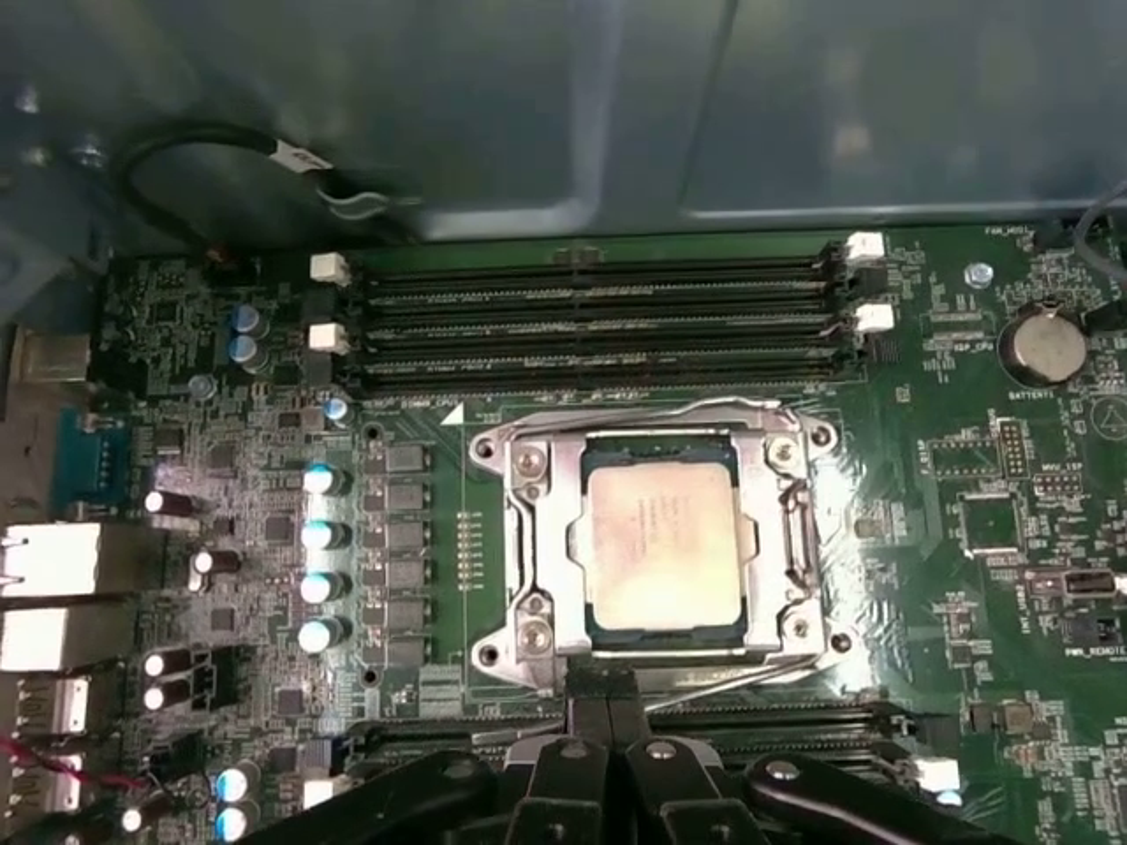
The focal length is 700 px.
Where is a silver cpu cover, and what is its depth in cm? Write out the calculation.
Position in the image: (666, 550)
Opposite edges: (506, 551), (815, 536)
Span in pixels = sqrt((815 - 506)^2 + (551 - 536)^2) = 309 px
Real span: about 8.3 cm
Depth = focal length * real span / span in pixels = 700 * 8.3 / 309 = 18.8 cm
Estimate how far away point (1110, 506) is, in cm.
19.3
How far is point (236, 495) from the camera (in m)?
0.195
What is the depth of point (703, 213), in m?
0.200
